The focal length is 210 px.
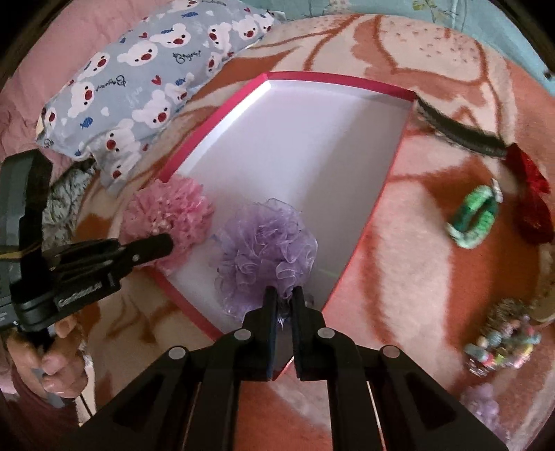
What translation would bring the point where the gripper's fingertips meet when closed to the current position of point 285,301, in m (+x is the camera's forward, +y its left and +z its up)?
(-0.010, -0.002, 0.000)

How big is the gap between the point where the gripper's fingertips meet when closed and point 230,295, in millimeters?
33

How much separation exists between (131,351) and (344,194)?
0.831 ft

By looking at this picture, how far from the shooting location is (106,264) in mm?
102

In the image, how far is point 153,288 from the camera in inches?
6.82

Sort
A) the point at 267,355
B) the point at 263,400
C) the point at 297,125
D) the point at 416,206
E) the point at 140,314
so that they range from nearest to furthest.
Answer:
the point at 267,355 → the point at 263,400 → the point at 416,206 → the point at 140,314 → the point at 297,125

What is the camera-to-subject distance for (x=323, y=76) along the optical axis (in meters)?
0.206

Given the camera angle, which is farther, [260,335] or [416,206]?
[416,206]

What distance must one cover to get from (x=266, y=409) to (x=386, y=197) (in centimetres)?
18.2

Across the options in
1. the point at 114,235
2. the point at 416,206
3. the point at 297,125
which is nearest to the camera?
the point at 416,206

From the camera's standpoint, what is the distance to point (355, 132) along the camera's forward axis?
0.602ft

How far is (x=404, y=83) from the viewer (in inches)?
7.55

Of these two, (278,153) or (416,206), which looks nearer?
(416,206)

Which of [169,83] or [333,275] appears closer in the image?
[333,275]

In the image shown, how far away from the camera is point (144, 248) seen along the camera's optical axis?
13.9 centimetres

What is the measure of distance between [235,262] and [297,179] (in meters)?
0.094

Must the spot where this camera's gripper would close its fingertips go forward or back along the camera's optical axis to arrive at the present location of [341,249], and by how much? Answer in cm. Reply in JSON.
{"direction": "forward", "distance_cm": 1.9}

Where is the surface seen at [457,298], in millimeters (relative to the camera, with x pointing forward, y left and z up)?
(113, -129, -44)

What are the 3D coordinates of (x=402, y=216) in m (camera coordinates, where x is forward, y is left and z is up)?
(0.145, -0.093, 0.016)

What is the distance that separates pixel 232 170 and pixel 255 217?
0.336ft

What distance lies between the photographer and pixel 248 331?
0.263 ft

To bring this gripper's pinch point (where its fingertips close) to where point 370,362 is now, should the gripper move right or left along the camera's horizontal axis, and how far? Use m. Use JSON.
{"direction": "right", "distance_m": 0.033}

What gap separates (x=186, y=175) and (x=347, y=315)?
22.9 cm

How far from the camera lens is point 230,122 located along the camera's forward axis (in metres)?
0.251

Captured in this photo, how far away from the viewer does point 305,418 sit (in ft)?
0.341

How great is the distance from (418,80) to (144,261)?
14.69 inches

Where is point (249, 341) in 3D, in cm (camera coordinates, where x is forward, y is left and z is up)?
(7.5, 1.2, -4.0)
